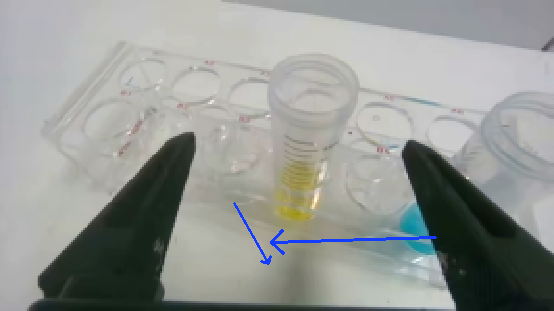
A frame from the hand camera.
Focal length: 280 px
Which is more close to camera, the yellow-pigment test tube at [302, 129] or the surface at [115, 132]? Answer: yellow-pigment test tube at [302, 129]
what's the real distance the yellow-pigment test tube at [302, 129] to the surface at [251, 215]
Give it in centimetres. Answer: 11.3
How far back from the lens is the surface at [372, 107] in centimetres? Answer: 24.5
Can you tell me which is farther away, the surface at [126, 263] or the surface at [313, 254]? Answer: surface at [313, 254]
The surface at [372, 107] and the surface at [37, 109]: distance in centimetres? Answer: 30.0
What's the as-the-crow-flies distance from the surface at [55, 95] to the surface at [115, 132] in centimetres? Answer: 8.2
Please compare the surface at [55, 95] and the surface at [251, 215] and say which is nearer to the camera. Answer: surface at [251, 215]
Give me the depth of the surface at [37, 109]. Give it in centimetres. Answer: 25.0
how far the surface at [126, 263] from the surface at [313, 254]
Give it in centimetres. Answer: 12.8
